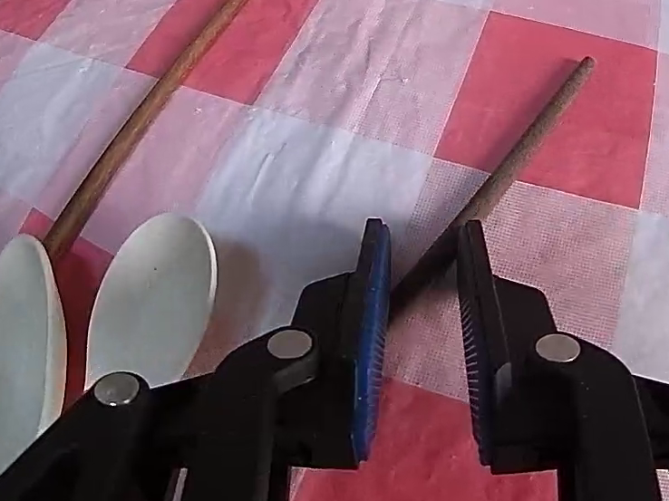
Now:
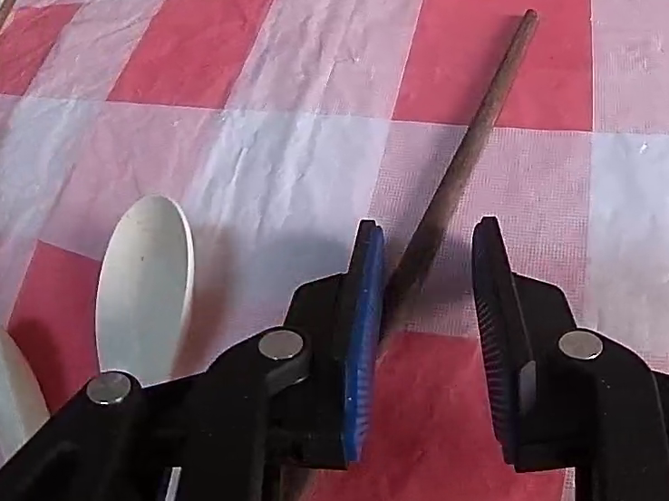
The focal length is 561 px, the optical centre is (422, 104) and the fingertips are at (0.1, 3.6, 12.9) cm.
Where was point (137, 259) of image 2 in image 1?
[151, 269]
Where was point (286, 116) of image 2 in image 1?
[320, 129]
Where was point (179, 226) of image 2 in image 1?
[203, 248]
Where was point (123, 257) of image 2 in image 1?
[138, 265]
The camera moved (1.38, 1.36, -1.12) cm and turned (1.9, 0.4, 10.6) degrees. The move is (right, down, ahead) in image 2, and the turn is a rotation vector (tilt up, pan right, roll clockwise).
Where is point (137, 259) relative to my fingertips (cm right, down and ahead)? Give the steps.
Match in image 1: (151, 269)
Lens distortion: noticeable, but triangulation still works here
With the camera's turn undone = (151, 269) rotated by (-1.9, -0.4, -10.6) degrees = (180, 338)
Disparity in y = 338 - 259 = 79 px
Pixels from centre = 338 - 104 = 234 px
Depth = (focal length * move down - pixels from centre * move ahead) / disparity = (561 * 1.36 - 234 * (-1.12)) / 79 = (762.96 - (-262.08)) / 79 = 1025.04 / 79 = 13.0 cm
Right of the camera ≈ -7.6 cm
Down from the camera ≈ 4.1 cm
Offset = (right, down, depth) - fingertips = (-7.6, 4.1, 13.0) - (0.1, 3.6, 12.9) = (-7.7, 0.5, 0.1) cm
Would the fingertips close on that exact spot? no
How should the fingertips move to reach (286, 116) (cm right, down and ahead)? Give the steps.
Match in image 1: (320, 129)
Lens distortion: small
With the camera's turn undone = (320, 129) rotated by (-1.9, -0.4, -10.6) degrees = (324, 166)
Disparity in y = 166 - 116 = 50 px
Pixels from centre = 166 - 104 = 62 px
Depth = (focal length * move down - pixels from centre * move ahead) / disparity = (561 * 1.36 - 62 * (-1.12)) / 50 = (762.96 - (-69.44)) / 50 = 832.4 / 50 = 16.6 cm
Right of the camera = (x - centre x) * depth / focal length = (286 - 422) * 16.6 / 561 = -4.0 cm
Down from the camera = (y - centre y) * depth / focal length = (116 - 104) * 16.6 / 561 = 0.4 cm
Offset = (right, down, depth) - fingertips = (-4.0, 0.4, 16.6) - (0.1, 3.6, 12.9) = (-4.1, -3.2, 3.7) cm
Would the fingertips close on that exact spot? no
